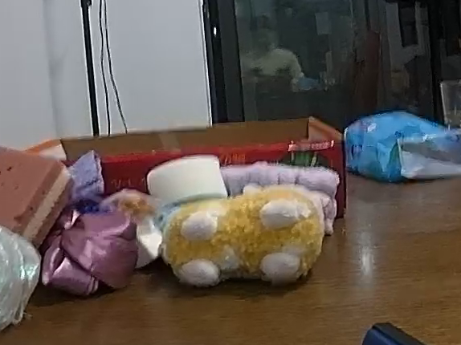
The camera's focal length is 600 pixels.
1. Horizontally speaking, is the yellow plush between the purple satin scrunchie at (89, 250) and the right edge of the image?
yes
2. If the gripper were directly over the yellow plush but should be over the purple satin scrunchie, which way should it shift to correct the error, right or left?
left
